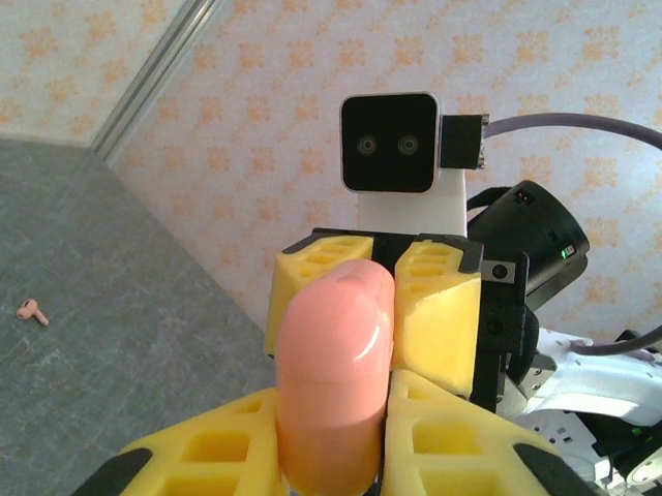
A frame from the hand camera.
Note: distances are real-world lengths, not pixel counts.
Measured point to point, the spot at (x=412, y=202) and the spot at (x=194, y=221) are 694 mm apart.
Measured point to point, the spot at (x=253, y=252) and the spot at (x=74, y=195) are 314 mm apart.
The distance between the lens and the spot at (x=74, y=195) is 651 mm.
Of the spot at (x=194, y=221) and the spot at (x=412, y=202), the one sitting further away is the spot at (x=194, y=221).
In this image, the depth of the spot at (x=519, y=70) is roughly 635 mm.
Between the spot at (x=179, y=88) and the spot at (x=658, y=202), the more distant from the lens is the spot at (x=179, y=88).
